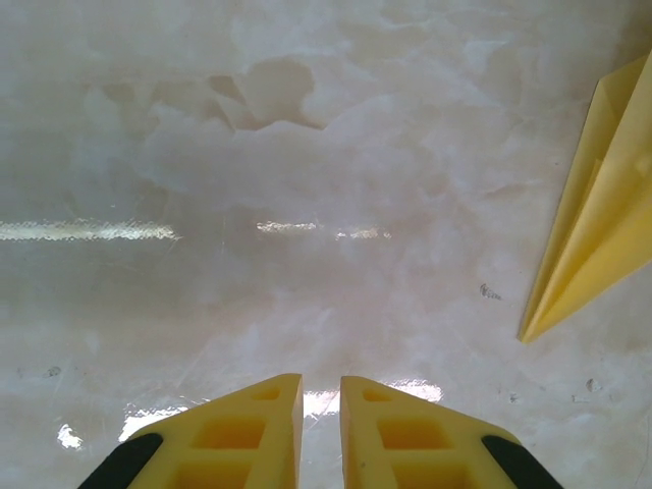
Current distance from fingertips to the paper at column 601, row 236?
(A) 7.0 inches (B) 4.7 inches
(A)
